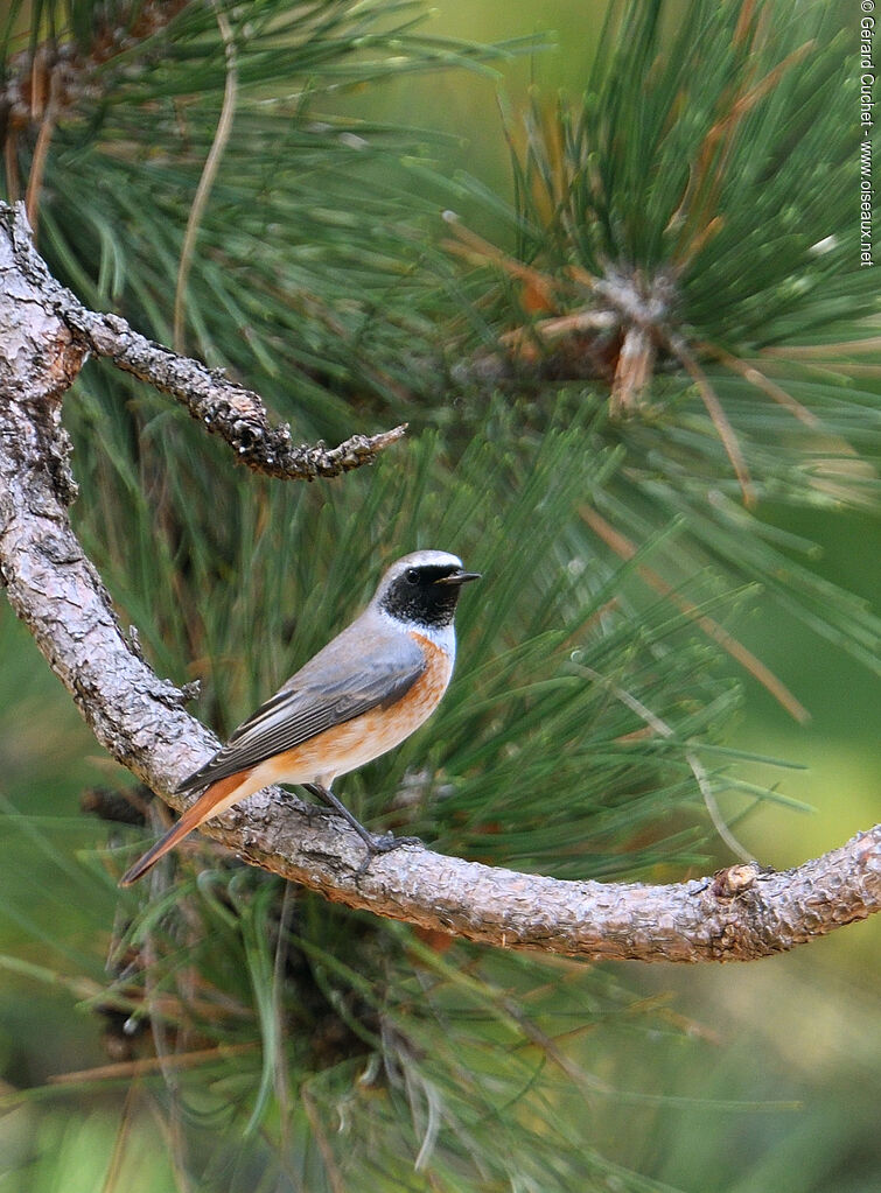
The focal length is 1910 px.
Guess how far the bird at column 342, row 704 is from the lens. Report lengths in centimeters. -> About 55.3 cm.
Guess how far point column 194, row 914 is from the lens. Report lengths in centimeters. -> About 51.6 cm.
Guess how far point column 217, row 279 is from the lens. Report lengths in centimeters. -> About 52.3 cm.
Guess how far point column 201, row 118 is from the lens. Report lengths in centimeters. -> About 53.7 cm.
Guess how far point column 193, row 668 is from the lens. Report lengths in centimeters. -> About 52.5 cm.
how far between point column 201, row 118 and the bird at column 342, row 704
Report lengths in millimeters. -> About 171 mm.
